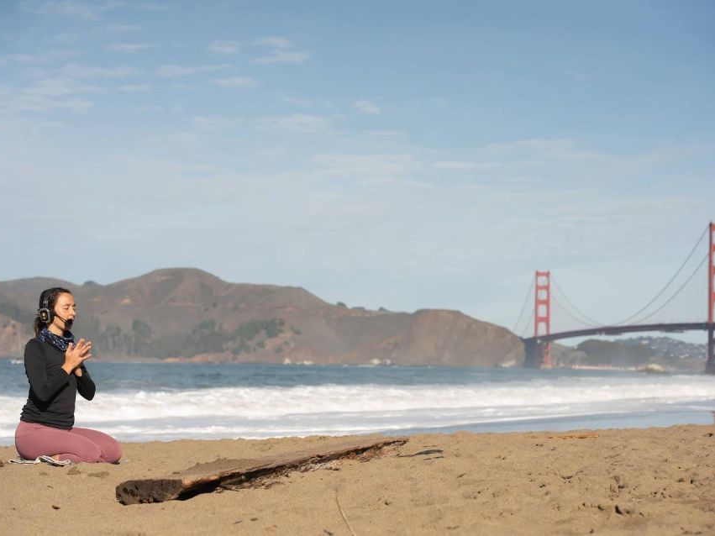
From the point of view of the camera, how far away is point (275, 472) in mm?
4886

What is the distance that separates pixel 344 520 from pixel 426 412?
43.0 ft

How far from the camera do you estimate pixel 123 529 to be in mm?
3930

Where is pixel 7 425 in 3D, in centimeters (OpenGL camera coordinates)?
(-471, -213, -1195)

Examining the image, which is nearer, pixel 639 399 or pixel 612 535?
pixel 612 535

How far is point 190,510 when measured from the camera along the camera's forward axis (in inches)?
168

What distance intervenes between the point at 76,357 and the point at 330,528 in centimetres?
235

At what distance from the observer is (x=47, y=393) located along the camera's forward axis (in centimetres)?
554

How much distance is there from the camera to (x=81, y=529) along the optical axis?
3975 mm

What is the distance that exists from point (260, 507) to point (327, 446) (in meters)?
1.34

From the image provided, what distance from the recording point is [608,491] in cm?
422

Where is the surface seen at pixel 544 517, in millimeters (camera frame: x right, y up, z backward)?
(807, -1073, -3817)

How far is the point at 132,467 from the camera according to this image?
5869 mm

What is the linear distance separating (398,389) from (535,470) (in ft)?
68.4

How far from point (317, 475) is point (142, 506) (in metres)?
1.02

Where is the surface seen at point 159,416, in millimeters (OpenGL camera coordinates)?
(-3326, -2489, -14862)

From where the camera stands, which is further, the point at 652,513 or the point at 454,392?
the point at 454,392

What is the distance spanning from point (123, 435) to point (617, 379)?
40804 millimetres

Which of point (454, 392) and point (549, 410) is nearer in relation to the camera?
point (549, 410)

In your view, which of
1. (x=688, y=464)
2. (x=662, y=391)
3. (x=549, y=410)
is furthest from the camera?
(x=662, y=391)

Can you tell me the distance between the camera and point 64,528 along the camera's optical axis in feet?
13.2

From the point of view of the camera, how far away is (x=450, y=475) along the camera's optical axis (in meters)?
4.89

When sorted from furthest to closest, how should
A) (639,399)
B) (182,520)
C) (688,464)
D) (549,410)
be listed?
(639,399)
(549,410)
(688,464)
(182,520)
